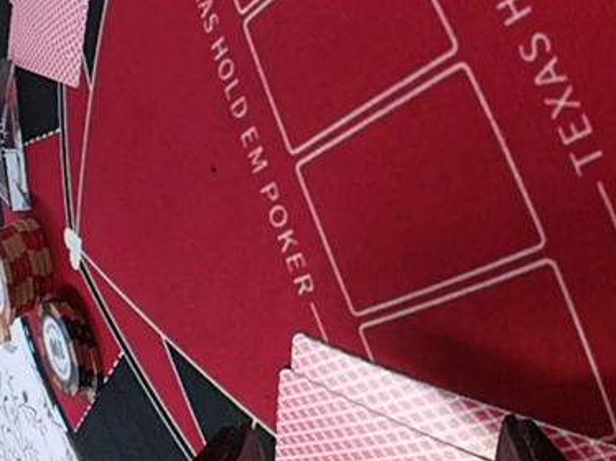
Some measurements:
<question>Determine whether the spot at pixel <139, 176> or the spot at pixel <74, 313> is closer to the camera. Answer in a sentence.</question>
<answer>The spot at pixel <139, 176> is nearer the lens.</answer>
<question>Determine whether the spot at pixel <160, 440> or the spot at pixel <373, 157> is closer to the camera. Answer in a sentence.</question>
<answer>The spot at pixel <373, 157> is nearer the lens.</answer>
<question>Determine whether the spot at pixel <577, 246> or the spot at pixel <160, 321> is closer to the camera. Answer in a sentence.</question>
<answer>The spot at pixel <577, 246> is nearer the lens.</answer>
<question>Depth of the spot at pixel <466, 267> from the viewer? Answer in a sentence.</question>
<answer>I'd estimate 0.099 metres.</answer>
